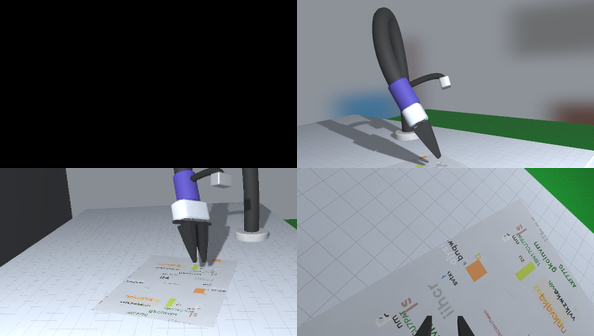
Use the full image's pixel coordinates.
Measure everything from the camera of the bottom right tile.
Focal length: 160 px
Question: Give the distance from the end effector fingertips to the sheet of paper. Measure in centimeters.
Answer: 6.1 cm

